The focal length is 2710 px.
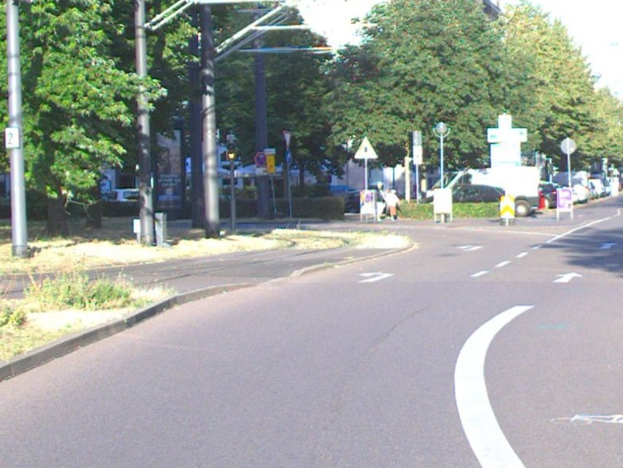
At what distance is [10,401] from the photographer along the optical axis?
63.1 ft

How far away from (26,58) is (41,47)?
11.5 ft

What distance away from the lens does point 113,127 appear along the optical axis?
188 ft

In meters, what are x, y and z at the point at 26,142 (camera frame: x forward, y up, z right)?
(58.04, 1.93, -6.08)

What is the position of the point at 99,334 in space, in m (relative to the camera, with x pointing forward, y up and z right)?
(25.95, -0.94, -2.02)

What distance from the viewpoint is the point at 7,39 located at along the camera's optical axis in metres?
57.1

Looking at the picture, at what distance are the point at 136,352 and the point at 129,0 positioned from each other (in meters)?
35.5

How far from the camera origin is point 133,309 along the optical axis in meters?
29.4

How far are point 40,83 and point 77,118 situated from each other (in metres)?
3.88

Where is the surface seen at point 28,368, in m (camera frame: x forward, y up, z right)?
(22.22, -1.10, -2.32)

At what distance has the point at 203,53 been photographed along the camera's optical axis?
67338mm

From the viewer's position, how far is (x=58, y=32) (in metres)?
56.4

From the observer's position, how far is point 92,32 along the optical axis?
5639cm

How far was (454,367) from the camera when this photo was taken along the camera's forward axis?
23.2m

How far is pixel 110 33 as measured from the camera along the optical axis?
189ft
